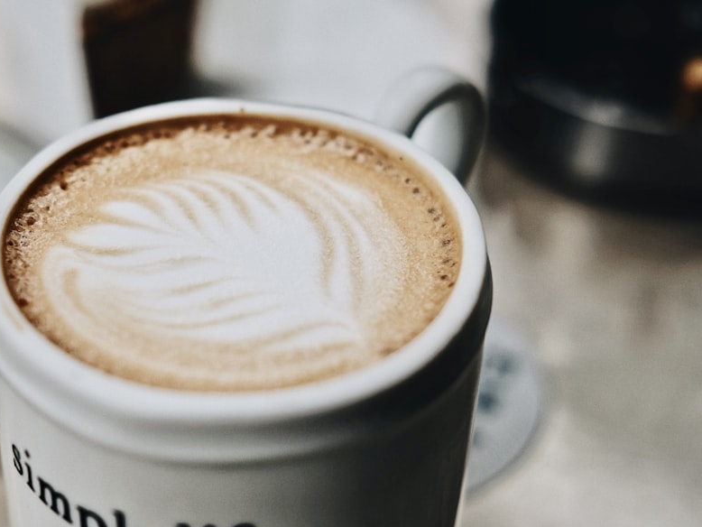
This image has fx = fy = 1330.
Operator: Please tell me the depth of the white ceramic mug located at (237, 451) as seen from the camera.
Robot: 20 cm
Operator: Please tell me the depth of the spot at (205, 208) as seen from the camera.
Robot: 26 cm
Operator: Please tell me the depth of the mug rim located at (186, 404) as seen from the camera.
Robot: 20 cm
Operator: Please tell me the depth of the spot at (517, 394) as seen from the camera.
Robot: 38 cm
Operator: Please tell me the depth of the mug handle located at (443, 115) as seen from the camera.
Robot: 29 cm
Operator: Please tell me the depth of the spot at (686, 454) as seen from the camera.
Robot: 36 cm
